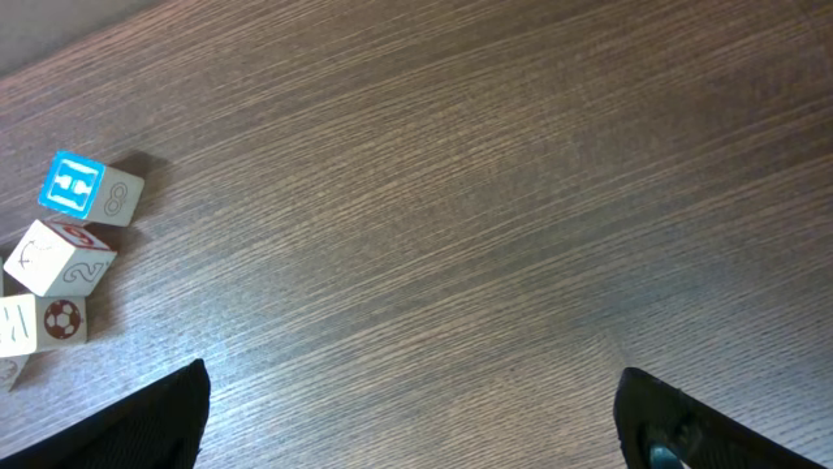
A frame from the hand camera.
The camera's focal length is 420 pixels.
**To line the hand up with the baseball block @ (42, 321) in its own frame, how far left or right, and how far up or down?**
18.9 cm left and 5.8 cm down.

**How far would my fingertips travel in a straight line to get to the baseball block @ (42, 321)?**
22.2 cm.

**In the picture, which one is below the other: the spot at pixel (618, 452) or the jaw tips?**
The spot at pixel (618, 452).

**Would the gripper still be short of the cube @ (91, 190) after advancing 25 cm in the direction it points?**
No.

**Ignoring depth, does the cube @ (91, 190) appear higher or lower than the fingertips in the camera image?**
Higher.

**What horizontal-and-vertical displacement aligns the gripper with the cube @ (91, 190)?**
16.6 cm left and 0.2 cm up.

